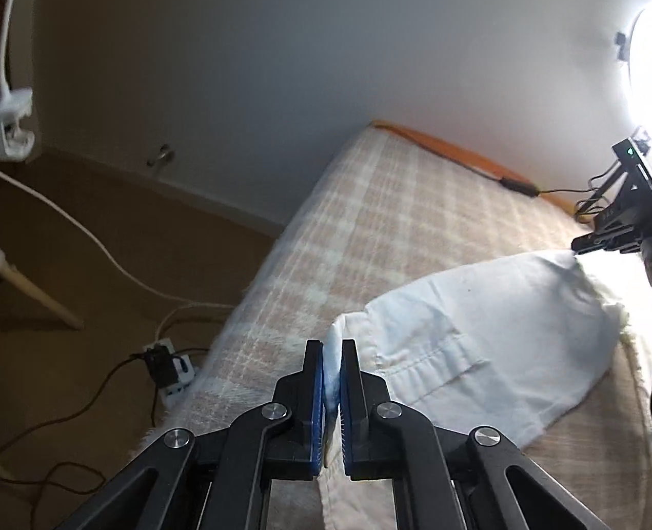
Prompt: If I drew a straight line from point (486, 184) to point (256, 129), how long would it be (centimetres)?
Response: 40.9 centimetres

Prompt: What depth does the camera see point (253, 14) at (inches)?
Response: 15.1 inches

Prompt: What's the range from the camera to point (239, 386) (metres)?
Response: 0.143 metres

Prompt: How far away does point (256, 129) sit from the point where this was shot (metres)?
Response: 0.540 metres

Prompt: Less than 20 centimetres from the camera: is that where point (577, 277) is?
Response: no

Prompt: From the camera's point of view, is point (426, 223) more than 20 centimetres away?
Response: yes

